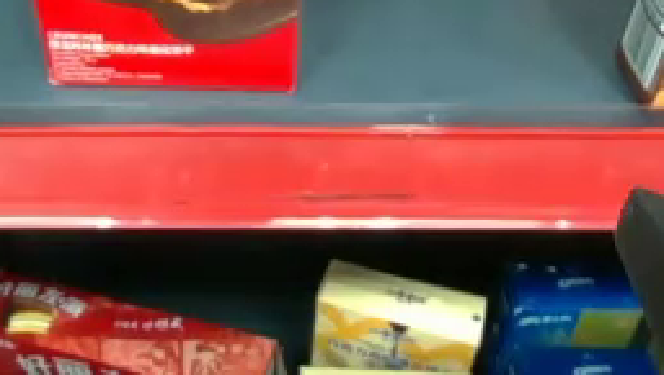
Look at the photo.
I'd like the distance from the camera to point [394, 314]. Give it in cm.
63.4

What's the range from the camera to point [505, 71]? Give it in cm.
38.7

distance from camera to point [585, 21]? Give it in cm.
42.2

